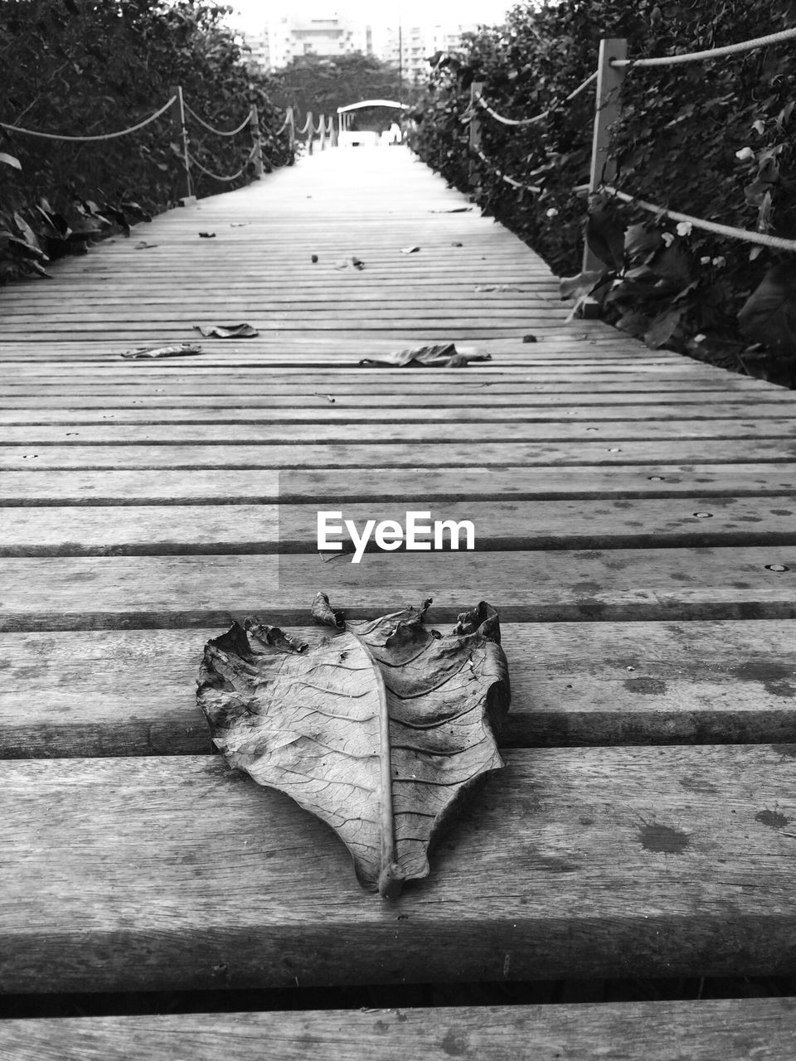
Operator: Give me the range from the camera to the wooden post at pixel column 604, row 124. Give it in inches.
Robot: 185.1 inches.
